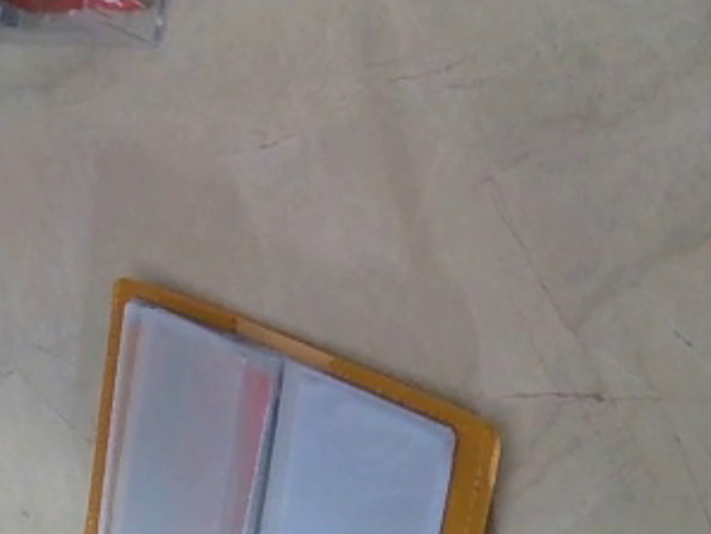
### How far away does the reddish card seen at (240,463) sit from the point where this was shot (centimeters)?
It's roughly 28 centimeters from the lens.

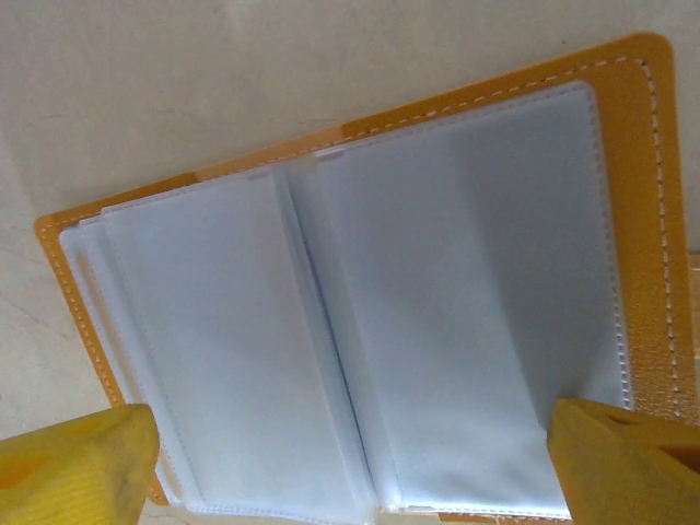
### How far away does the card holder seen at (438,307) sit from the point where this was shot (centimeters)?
It's roughly 10 centimeters from the lens.

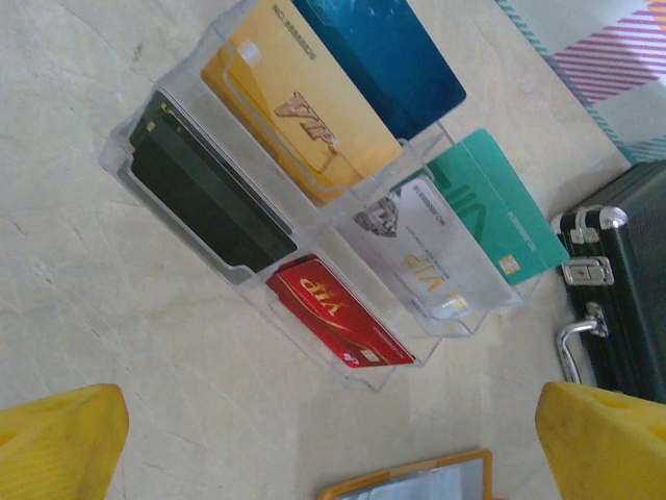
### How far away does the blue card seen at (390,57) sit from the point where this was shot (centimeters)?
It's roughly 17 centimeters from the lens.

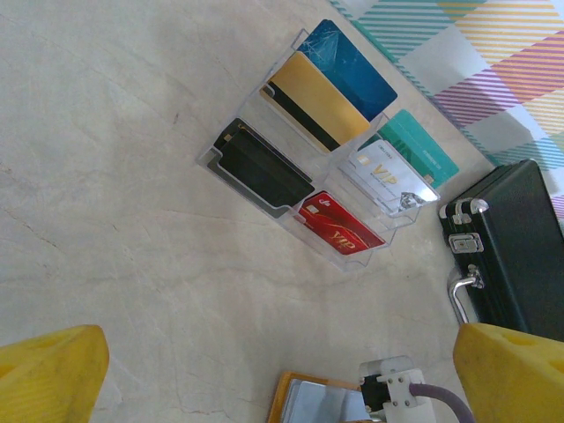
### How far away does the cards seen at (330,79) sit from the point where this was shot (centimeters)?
It's roughly 28 centimeters from the lens.

